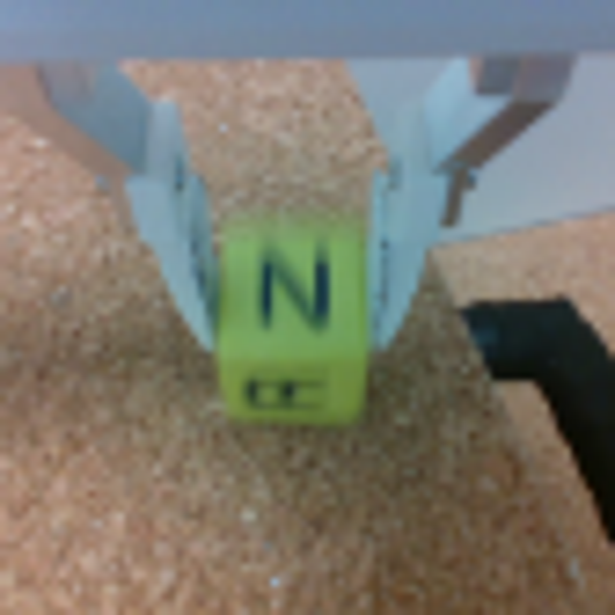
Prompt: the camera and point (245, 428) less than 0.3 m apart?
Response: Yep.

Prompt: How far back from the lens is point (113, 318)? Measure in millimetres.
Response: Around 227 mm.

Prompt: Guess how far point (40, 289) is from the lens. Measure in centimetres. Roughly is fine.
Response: Around 23 cm.

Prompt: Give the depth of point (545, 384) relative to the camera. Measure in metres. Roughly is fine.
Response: 0.30 m.

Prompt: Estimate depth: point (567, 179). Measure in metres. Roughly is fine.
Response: 0.56 m from the camera.

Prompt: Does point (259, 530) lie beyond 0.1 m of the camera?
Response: Yep.

